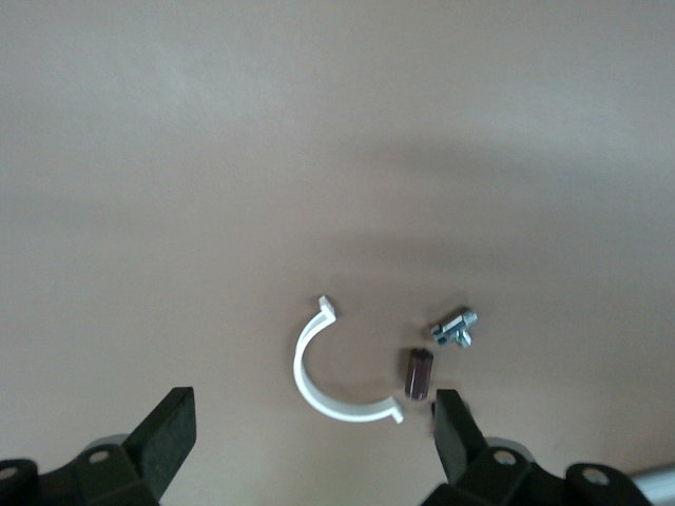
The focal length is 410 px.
camera distance: the spot at pixel 120,57 less than the spot at pixel 603,362?
Answer: Yes
Which has the larger depth value, the spot at pixel 256,19 or the spot at pixel 89,310?
Answer: spot at pixel 89,310
camera to the spot at pixel 598,267 distance pls
[cm] Digits only.
Answer: 49.6
